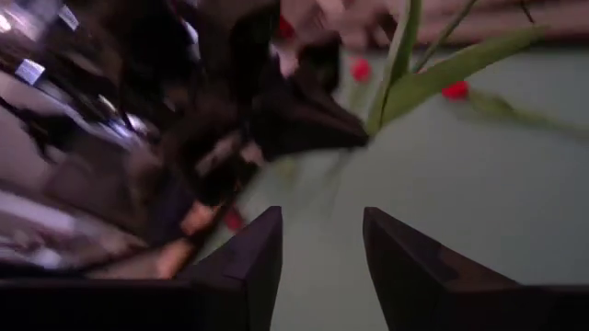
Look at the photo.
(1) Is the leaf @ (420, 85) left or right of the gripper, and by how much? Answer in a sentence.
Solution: For the fingers to line up with the leaf @ (420, 85), the hand should shift 5.8 centimetres right.
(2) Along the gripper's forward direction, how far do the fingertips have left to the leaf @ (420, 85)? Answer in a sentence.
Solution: Ignoring sideways offset, the leaf @ (420, 85) is ahead of the fingertips along the approach axis by 7.7 centimetres.
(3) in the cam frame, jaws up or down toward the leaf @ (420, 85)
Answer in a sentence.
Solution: As shown by the wrist cam, the gripper reaches the leaf @ (420, 85) in aim by moving up.
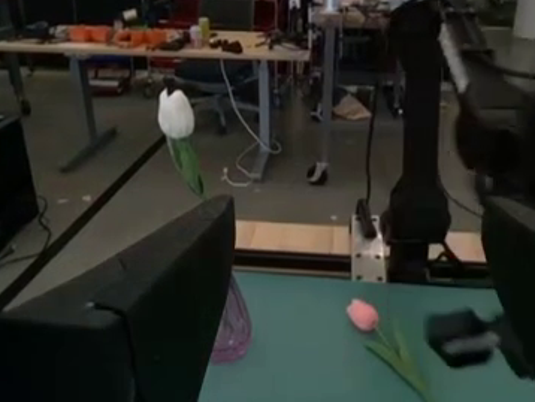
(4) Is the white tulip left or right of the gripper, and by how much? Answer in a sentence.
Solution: For the fingers to line up with the white tulip, the hand should shift 14.4 centimetres left.
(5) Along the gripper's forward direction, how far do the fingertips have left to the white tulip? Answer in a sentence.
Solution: Ignoring sideways offset, the white tulip is ahead of the fingertips along the approach axis by 32.8 centimetres.
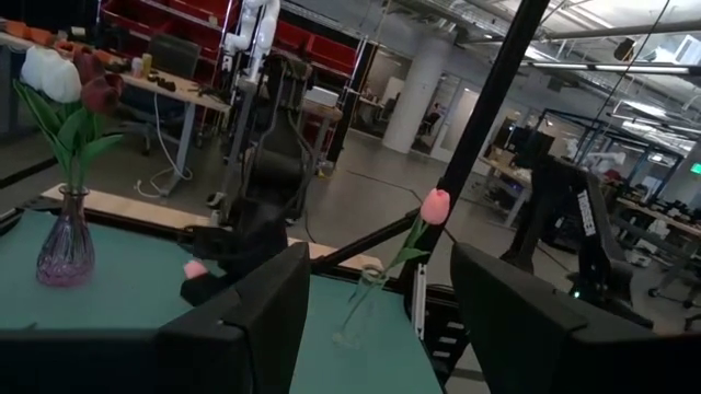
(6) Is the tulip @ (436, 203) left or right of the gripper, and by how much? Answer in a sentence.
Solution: For the fingers to line up with the tulip @ (436, 203), the hand should shift 9.5 centimetres right.
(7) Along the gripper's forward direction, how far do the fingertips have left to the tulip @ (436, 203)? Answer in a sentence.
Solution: Ignoring sideways offset, the tulip @ (436, 203) is ahead of the fingertips along the approach axis by 32.8 centimetres.
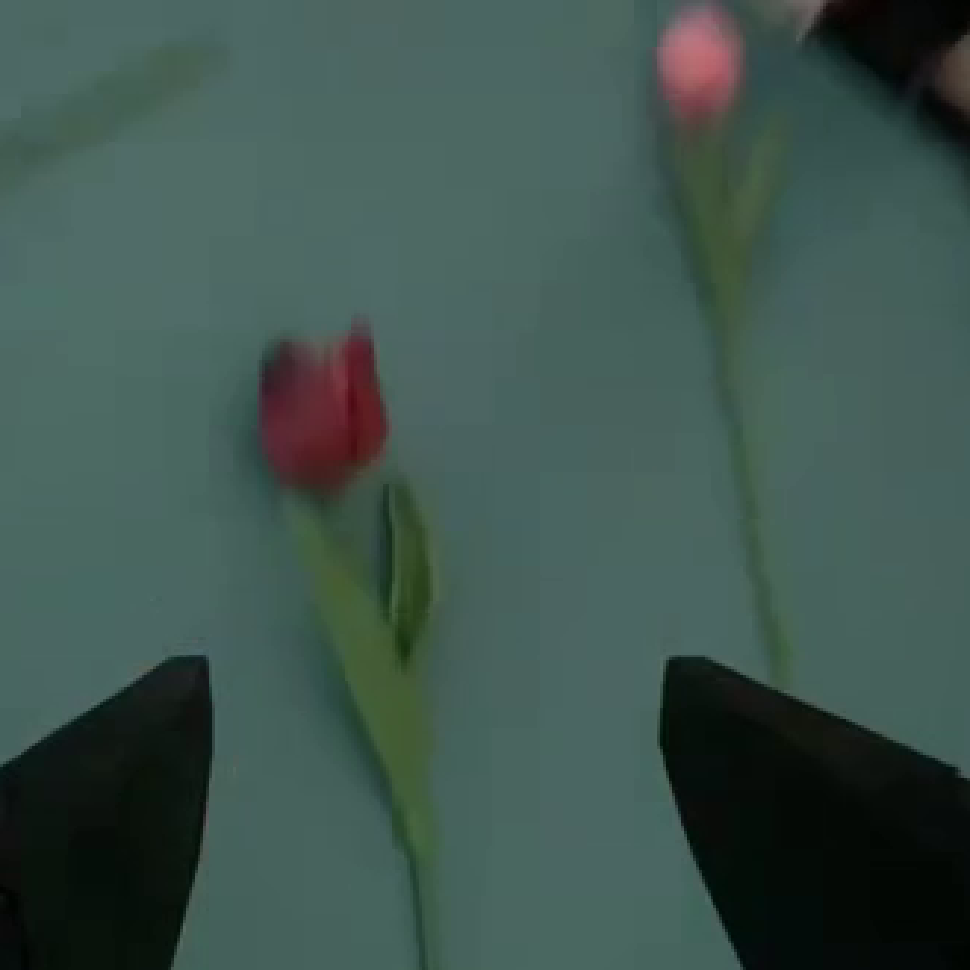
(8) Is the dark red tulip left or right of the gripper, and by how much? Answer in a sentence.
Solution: For the fingers to line up with the dark red tulip, the hand should shift 2.1 centimetres left.
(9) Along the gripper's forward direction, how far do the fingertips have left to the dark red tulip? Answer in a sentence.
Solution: Ignoring sideways offset, the dark red tulip is ahead of the fingertips along the approach axis by 17.9 centimetres.
